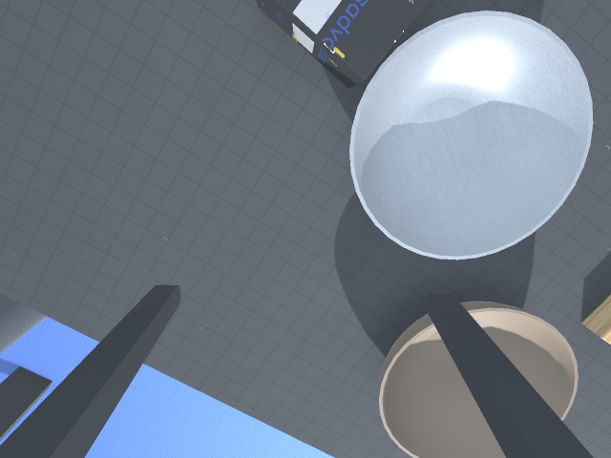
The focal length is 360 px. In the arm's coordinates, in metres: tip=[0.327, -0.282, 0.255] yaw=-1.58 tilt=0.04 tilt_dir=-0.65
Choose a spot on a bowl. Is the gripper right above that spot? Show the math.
Bowl: pixel (471, 135)
Where the gripper would land: (301, 171)
Error right in the image ~ 0.150 m
Error up in the image ~ 0.037 m
Image right, in the arm's axes = (cos(yaw), sin(yaw)) = (cos(-1.58), sin(-1.58)) = (-0.009, -1.000)
Image up, in the arm's axes = (-sin(yaw), cos(yaw)) = (1.000, -0.009)
Move = error right * image right + error up * image up = 0.150 * (-0.009, -1.000) + 0.037 * (1.000, -0.009) = (0.036, -0.150) m
New position = tip + move = (0.327, -0.282) + (0.036, -0.150) = (0.363, -0.432) m
Distance to move = sqrt(0.036**2 + (-0.150)**2) = 0.154 m
Lined up (within 0.02 m)? 0.154 >= 0.02, so no
